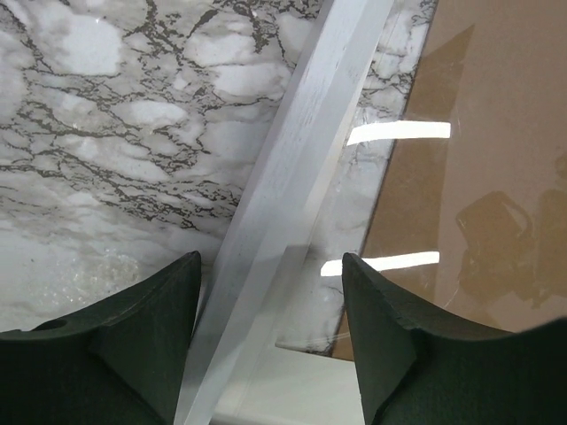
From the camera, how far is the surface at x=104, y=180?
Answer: 13.8 centimetres.
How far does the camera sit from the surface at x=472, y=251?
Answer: 18.3 centimetres.
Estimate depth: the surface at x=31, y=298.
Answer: 14.1 centimetres.
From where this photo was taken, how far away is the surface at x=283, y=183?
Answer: 13.7 centimetres.
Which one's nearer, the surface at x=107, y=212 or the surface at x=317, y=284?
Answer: The surface at x=107, y=212.
